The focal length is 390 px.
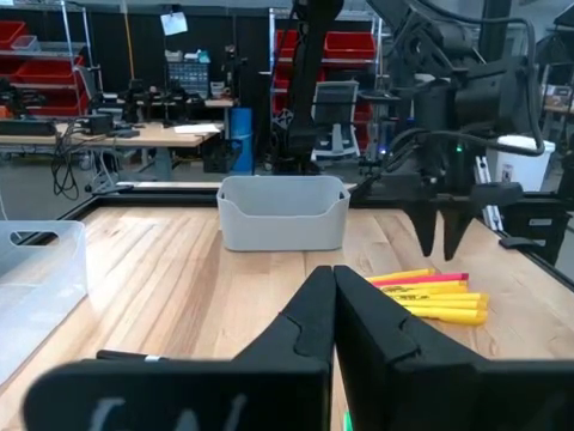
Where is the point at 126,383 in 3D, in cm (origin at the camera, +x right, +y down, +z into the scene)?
(-1.4, 1.5, 3.5)

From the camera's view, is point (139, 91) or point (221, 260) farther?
point (139, 91)

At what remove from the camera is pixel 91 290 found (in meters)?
0.47

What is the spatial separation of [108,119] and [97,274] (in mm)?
1827

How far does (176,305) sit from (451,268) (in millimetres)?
369

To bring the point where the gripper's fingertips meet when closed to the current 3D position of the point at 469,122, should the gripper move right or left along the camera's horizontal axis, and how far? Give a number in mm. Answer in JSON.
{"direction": "right", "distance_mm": 180}

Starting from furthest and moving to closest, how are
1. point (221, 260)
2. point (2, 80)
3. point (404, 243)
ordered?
point (2, 80)
point (404, 243)
point (221, 260)

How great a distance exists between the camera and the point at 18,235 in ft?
1.53

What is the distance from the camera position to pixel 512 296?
0.47 metres

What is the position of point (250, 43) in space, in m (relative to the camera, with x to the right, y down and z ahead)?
(-0.353, -1.667, 3.782)

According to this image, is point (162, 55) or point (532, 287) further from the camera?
point (162, 55)

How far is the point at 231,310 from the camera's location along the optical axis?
0.43 m

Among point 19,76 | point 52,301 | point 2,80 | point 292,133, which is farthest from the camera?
point 19,76

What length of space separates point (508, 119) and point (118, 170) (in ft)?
11.55

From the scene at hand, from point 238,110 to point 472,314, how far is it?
10.569 ft

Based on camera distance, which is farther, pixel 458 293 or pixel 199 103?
pixel 199 103

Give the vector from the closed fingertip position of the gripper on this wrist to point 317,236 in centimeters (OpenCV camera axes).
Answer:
(3.2, 1.1, 46.8)

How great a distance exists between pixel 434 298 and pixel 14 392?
1.357 feet

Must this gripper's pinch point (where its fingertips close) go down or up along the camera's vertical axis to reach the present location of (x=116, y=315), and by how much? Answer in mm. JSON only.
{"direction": "down", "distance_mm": 89}

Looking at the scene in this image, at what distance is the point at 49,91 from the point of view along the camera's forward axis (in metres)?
3.57

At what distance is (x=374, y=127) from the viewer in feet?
13.05

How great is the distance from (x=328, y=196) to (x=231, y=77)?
324.3cm

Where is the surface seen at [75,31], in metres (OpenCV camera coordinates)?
(-1.952, -1.698, 3.632)

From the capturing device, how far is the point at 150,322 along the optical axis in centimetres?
41.4

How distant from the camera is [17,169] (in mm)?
3713

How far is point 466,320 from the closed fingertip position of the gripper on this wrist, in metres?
0.36

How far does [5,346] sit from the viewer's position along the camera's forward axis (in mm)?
330
